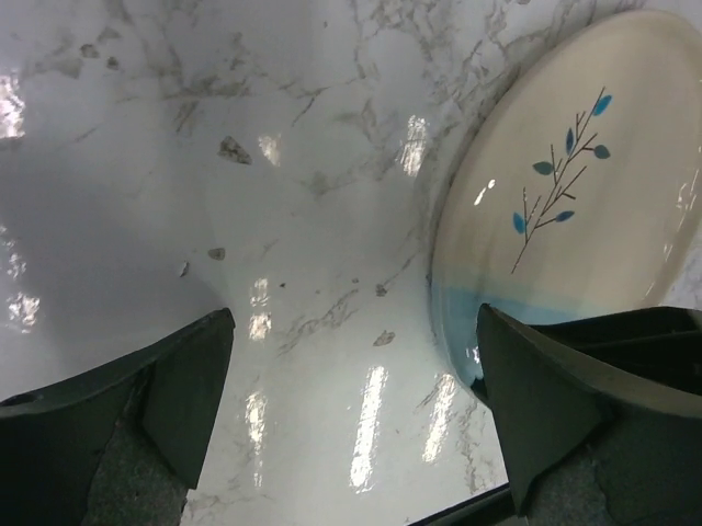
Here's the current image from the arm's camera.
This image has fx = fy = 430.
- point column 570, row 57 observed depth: 0.187 m
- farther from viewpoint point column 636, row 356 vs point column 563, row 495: point column 636, row 356
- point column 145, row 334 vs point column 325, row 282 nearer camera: point column 145, row 334
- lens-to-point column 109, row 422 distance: 0.076 m
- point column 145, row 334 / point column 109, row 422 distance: 0.069 m
